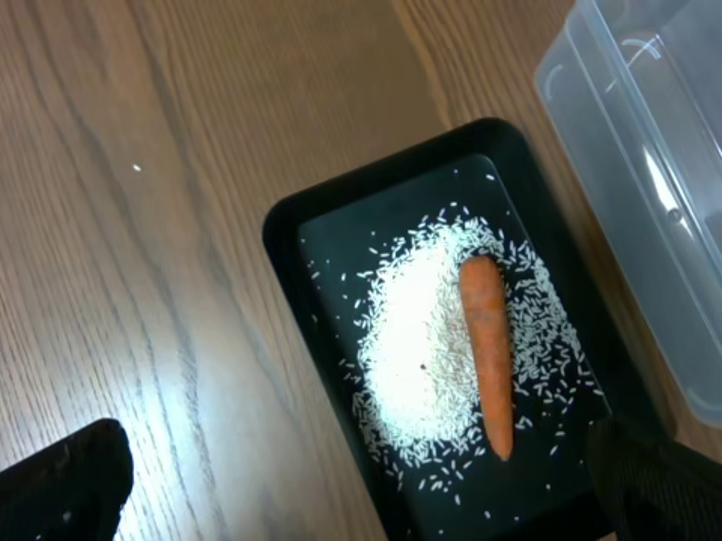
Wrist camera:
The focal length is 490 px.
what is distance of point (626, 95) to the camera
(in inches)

About 10.9 in

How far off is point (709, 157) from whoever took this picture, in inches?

About 14.8 in

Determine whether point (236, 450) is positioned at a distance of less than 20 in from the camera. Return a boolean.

True

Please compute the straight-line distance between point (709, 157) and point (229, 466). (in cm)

About 42.3 cm

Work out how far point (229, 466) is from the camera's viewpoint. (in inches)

About 12.9 in

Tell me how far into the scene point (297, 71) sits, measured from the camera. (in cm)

About 36.8 cm

